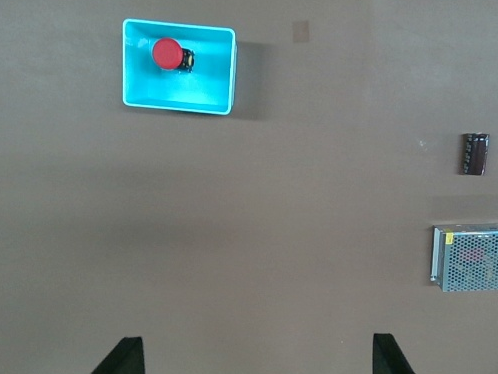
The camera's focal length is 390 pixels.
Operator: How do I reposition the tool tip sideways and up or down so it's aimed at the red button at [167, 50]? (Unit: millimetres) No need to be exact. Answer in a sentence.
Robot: The move is 142 millimeters left and 222 millimeters up.
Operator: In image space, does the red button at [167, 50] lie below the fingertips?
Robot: Nope.
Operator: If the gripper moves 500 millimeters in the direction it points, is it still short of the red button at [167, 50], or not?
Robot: nope
